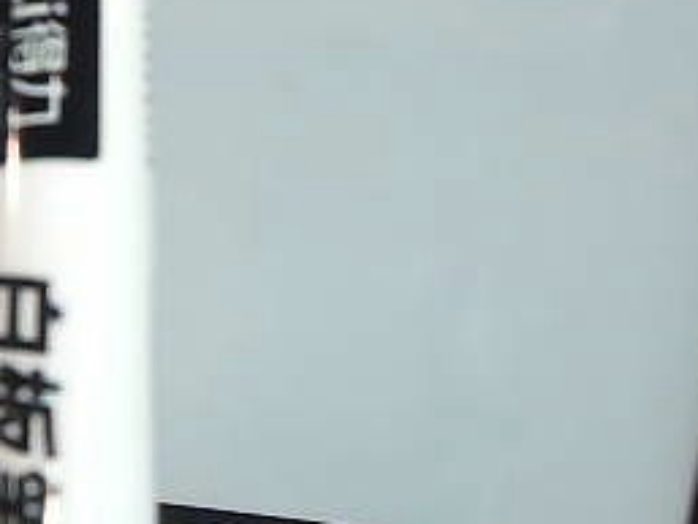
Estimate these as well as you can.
Pixel (259,354) is at a depth of 0.578 m.
The z-distance from the camera to pixel (36,128) is 0.093 m.
The distance from the camera to pixel (259,185) comes out to 0.534 m.
From where the picture was taken, pixel (177,395) is about 0.597 m away.
Pixel (517,55) sits 0.490 m from the camera.
The distance between the lens and pixel (313,324) is 0.565 m.
